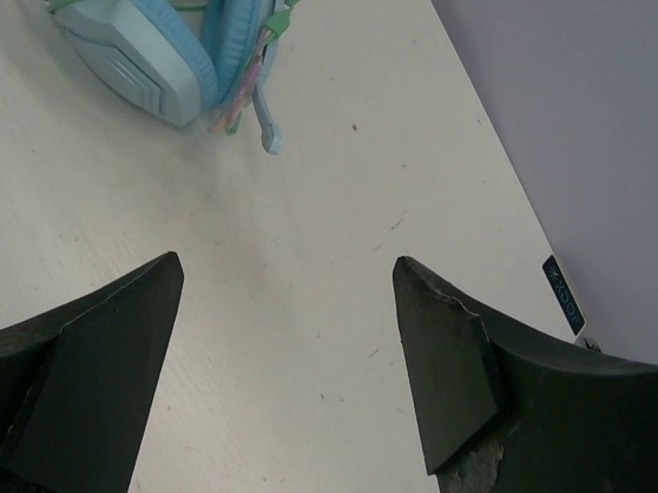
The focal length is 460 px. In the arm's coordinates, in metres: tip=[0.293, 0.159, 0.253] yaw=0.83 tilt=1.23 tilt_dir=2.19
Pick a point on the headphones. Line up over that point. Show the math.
Headphones: pixel (151, 33)
Going straight down, the gripper lands at: (136, 312)
Error right in the picture ≈ -0.028 m (as if seen from straight overhead; perspective puts the point's pixel right of the landing spot)
Error up in the picture ≈ 0.170 m
Picture right, in the arm's axes = (cos(yaw), sin(yaw)) = (cos(0.83), sin(0.83)) = (0.675, 0.738)
Picture up, in the arm's axes = (-sin(yaw), cos(yaw)) = (-0.738, 0.675)
Move = error right × picture right + error up × picture up = -0.028 × (0.675, 0.738) + 0.170 × (-0.738, 0.675) = (-0.144, 0.094) m
Goal = tip + move = (0.293, 0.159) + (-0.144, 0.094) = (0.149, 0.253) m
Distance to move = √((-0.144)² + 0.094²) = 0.172 m
Lined up to begin with (within 0.02 m)? 0.172 ≥ 0.02, so no
